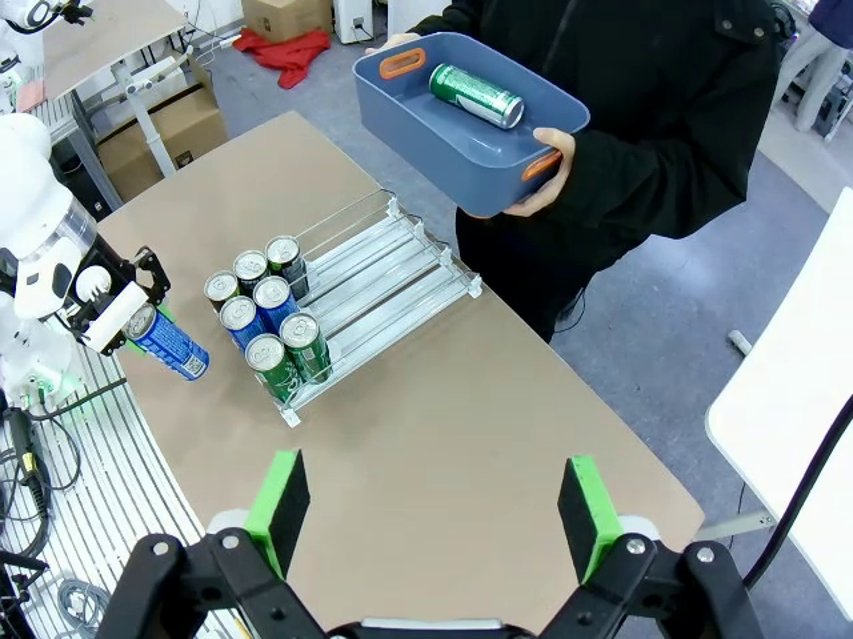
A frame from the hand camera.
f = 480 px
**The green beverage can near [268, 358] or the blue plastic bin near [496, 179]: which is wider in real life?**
blue plastic bin

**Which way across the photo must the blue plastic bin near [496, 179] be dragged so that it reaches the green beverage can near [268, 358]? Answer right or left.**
left

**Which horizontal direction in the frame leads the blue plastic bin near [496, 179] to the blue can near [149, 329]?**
left

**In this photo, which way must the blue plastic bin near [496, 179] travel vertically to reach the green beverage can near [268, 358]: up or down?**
down

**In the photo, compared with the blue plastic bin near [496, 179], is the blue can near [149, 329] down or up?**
down

